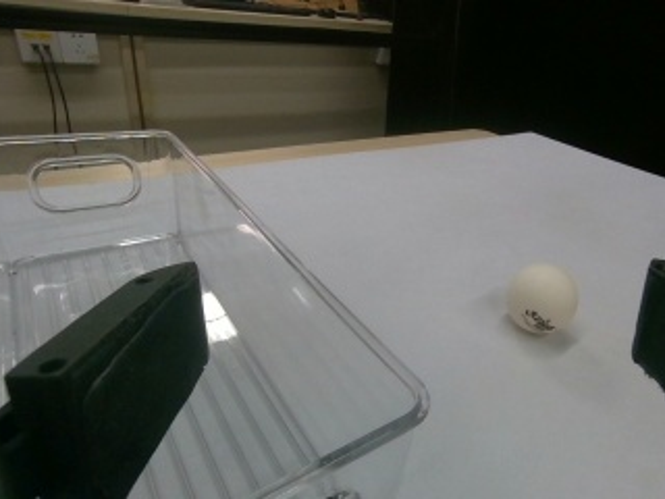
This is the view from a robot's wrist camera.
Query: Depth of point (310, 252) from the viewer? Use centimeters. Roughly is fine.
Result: It's 32cm away.
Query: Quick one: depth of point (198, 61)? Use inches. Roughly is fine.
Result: Around 58in.
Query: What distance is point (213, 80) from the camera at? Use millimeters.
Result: 1524mm or so.
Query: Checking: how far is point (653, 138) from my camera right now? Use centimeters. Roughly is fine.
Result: Close to 82cm.
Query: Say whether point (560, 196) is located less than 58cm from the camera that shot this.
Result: yes
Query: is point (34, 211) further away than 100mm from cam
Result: yes
